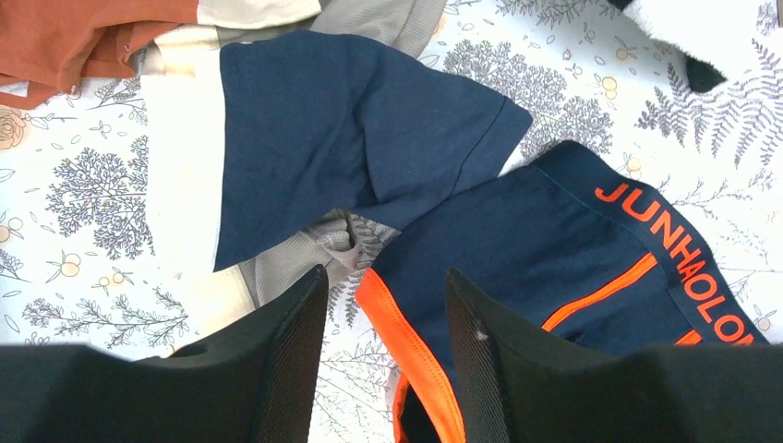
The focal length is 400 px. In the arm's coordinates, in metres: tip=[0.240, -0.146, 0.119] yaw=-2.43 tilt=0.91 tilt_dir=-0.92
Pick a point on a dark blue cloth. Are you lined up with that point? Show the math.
Dark blue cloth: pixel (367, 134)
Where the gripper would land, going straight down: (378, 262)
Gap right in the picture ≈ -0.006 m
Gap up in the picture ≈ 0.077 m
Picture right, in the arm's axes = (cos(yaw), sin(yaw)) = (cos(-2.43), sin(-2.43)) = (-0.757, -0.653)
Picture up, in the arm's axes = (-sin(yaw), cos(yaw)) = (0.653, -0.757)
Move = gap right × picture right + gap up × picture up = -0.006 × (-0.757, -0.653) + 0.077 × (0.653, -0.757) = (0.055, -0.054) m
Goal = tip + move = (0.240, -0.146) + (0.055, -0.054) = (0.295, -0.200) m
Distance to move = √(0.055² + (-0.054)²) = 0.077 m
Lined up (within 0.02 m)? 0.077 ≥ 0.02, so no
